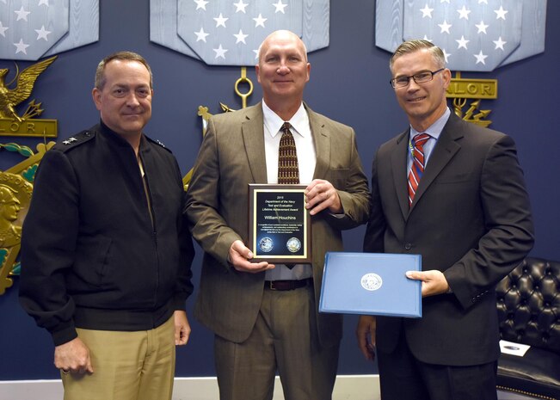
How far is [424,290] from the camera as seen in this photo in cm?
172

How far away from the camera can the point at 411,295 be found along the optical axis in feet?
5.52

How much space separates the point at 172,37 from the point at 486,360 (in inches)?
108

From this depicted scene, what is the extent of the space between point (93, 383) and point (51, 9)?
261 centimetres

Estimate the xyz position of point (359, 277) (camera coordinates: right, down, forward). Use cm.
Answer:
(28, 27, 176)

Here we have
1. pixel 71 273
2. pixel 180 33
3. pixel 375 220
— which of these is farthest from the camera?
pixel 180 33

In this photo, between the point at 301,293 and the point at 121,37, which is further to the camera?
the point at 121,37

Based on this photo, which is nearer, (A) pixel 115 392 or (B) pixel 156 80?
(A) pixel 115 392

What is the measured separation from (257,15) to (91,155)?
2.01 metres

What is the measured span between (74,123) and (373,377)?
109 inches

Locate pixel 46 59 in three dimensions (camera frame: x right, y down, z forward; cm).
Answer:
(-156, -94, 334)

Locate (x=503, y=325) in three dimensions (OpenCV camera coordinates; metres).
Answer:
(1.48, 0.83, 3.31)

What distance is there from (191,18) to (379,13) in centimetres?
130

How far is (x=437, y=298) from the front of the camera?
1805 mm

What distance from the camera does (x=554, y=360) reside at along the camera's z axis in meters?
2.94

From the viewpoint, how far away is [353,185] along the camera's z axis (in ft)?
7.22

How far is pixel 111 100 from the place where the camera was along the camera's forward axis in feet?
6.08

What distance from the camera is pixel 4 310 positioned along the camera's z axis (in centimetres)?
342

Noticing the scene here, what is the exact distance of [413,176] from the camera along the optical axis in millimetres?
1933

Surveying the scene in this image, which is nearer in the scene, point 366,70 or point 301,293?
point 301,293

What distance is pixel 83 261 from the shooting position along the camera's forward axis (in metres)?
1.78

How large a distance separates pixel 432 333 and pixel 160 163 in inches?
48.7

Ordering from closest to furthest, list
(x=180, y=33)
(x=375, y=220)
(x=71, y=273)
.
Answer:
(x=71, y=273), (x=375, y=220), (x=180, y=33)
